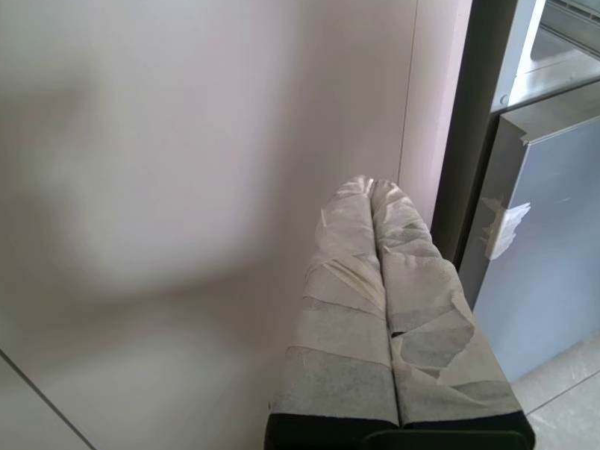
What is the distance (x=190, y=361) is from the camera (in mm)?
644

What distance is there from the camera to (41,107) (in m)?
0.36

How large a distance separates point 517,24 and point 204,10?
0.32 m

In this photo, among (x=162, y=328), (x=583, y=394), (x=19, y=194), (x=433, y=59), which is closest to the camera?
(x=19, y=194)

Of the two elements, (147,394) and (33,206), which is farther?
(147,394)

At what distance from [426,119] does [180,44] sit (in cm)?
28.9

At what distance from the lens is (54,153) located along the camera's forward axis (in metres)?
0.39

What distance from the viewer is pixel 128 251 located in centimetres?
48.0

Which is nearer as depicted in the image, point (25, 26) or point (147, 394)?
point (25, 26)

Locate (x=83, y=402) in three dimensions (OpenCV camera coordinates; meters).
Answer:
(-0.255, 0.210, 0.603)

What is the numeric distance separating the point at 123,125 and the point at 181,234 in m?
0.14

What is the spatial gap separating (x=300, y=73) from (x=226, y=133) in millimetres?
83

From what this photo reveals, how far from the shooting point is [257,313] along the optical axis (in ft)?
2.10

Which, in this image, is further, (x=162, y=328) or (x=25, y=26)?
(x=162, y=328)

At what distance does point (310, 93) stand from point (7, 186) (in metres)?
0.26

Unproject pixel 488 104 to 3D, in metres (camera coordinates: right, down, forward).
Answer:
(0.214, -0.137, 0.552)

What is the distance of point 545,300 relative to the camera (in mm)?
850

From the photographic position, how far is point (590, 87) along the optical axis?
1.926ft

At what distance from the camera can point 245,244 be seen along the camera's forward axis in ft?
1.79

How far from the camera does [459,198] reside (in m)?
0.66

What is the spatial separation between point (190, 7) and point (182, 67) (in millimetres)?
46

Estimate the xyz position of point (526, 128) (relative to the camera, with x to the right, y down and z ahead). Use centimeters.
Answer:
(25.0, -10.7, 53.3)

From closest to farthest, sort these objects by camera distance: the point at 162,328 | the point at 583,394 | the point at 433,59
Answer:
the point at 433,59, the point at 162,328, the point at 583,394
